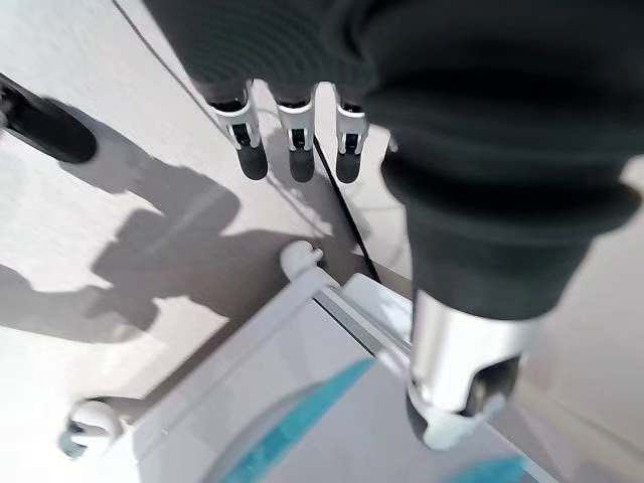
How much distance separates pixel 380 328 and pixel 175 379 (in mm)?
546

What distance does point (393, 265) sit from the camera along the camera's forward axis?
2.793 ft

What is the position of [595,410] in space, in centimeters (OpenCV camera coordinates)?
(51.3, 26.4, 57.4)

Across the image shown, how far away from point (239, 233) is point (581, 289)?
622mm

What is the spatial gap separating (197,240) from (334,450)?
0.491m

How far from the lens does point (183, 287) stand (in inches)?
27.73

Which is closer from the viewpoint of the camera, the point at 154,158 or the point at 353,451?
the point at 353,451

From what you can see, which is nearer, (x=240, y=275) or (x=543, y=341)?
(x=543, y=341)

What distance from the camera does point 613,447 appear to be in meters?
0.609

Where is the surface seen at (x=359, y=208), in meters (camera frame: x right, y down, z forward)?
(0.109, -0.143, 0.772)

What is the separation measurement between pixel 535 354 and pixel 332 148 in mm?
586

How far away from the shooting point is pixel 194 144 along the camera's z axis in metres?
0.613

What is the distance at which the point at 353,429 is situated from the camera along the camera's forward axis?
43.2cm

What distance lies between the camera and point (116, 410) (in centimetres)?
73.0

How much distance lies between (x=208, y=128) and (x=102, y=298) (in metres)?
0.399

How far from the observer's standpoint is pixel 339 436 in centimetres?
43.3

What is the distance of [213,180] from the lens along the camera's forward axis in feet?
2.149

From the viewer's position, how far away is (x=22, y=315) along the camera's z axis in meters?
0.570

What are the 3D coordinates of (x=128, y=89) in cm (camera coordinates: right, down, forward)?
(-31.6, -29.8, 53.3)

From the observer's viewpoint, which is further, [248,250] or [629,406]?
[248,250]

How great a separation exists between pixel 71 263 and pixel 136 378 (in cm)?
30.5
